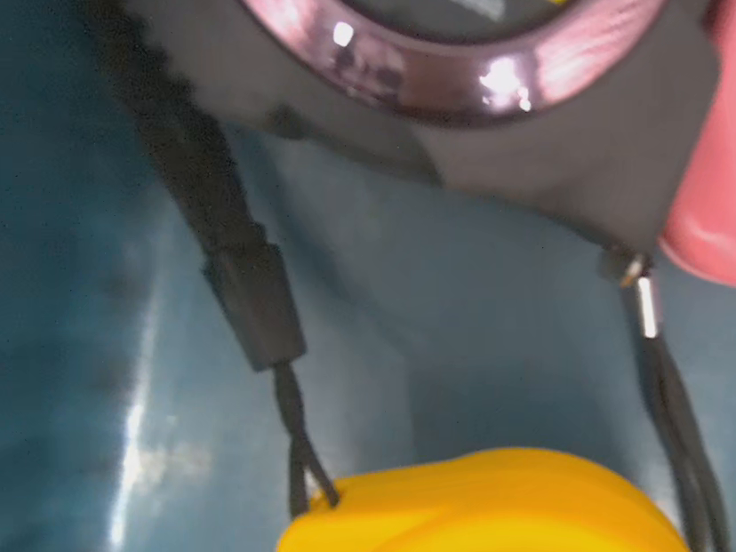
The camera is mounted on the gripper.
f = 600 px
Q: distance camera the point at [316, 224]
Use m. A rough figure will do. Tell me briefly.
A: The point at [316, 224] has a depth from the camera of 0.10 m.
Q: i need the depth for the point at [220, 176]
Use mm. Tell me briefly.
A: The point at [220, 176] sits 91 mm from the camera.
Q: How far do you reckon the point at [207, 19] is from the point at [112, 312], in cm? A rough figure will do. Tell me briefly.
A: Straight-line distance, the point at [207, 19] to the point at [112, 312]: 6 cm.
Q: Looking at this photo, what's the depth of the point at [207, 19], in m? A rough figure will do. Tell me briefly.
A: The distance between the lens and the point at [207, 19] is 0.07 m.
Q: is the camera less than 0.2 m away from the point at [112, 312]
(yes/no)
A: yes
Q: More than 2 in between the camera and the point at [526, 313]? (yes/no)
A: yes
